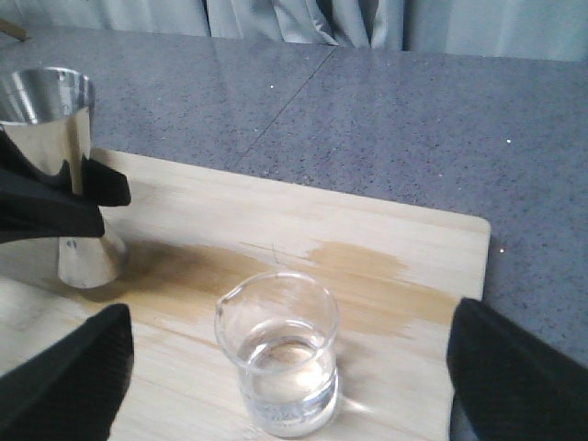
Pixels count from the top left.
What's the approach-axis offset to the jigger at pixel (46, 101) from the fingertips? 11.8 centimeters.
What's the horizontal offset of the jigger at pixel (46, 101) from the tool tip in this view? Left by 11.6 centimeters.
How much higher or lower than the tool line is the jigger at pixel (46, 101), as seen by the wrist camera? Up by 4.4 centimeters.
